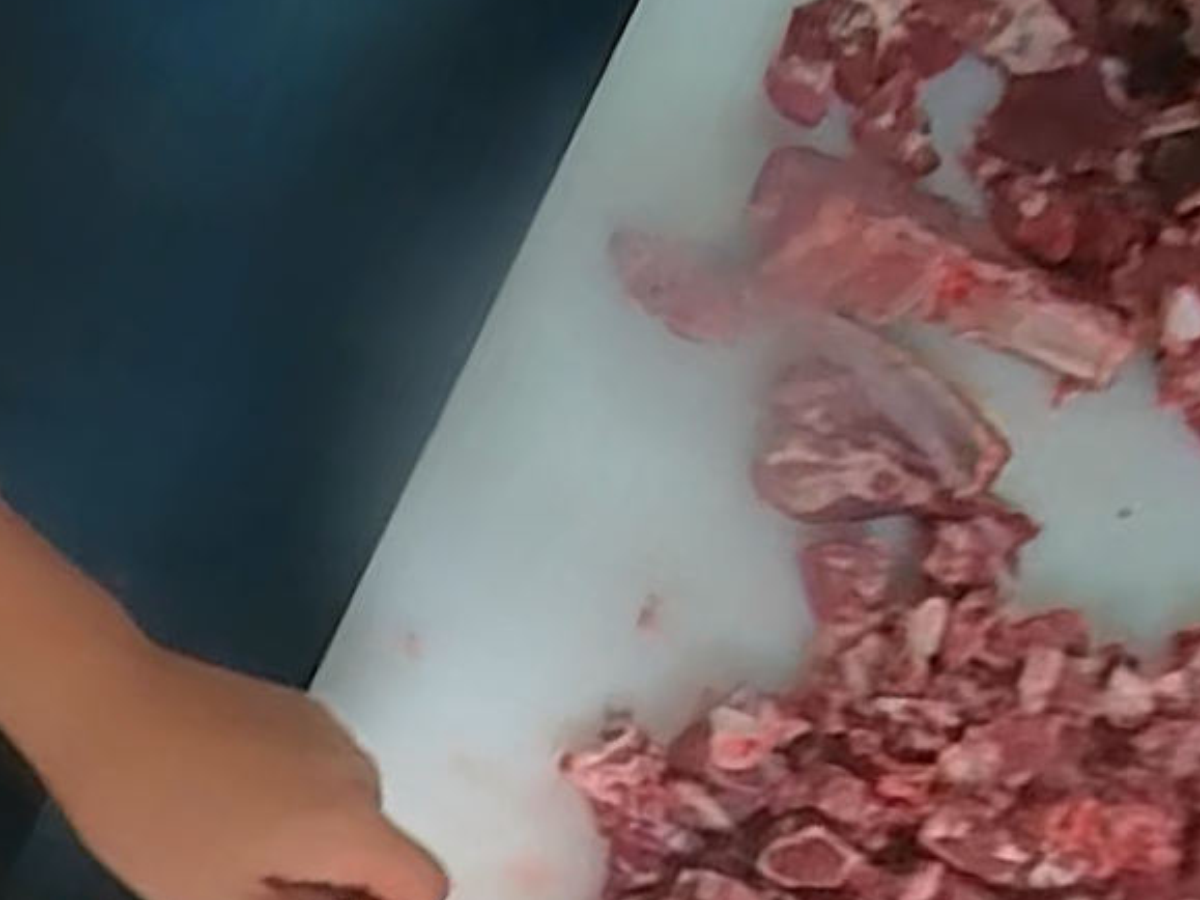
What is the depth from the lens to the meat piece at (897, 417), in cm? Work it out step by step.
Opposite edges: (754, 453), (1011, 453)
Real size parallel to the image plane ≈ 11.2 cm
Apparent size = 1011 - 754 = 257 px
Focal length ≈ 1320 px
Distance = focal length × real size / apparent size = 1320 × 11.2 / 257 = 57.5 cm
